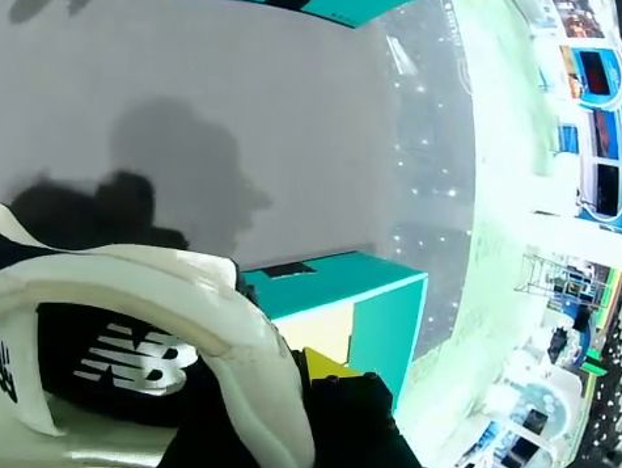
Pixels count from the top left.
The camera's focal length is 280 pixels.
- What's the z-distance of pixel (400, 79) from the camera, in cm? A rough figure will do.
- 46 cm.
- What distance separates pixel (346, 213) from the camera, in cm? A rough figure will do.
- 43 cm.
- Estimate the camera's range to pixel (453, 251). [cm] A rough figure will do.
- 64 cm.
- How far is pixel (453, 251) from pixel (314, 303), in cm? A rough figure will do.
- 53 cm.
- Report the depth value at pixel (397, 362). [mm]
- 381 mm.
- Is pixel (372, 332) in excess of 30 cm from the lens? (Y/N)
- Y.
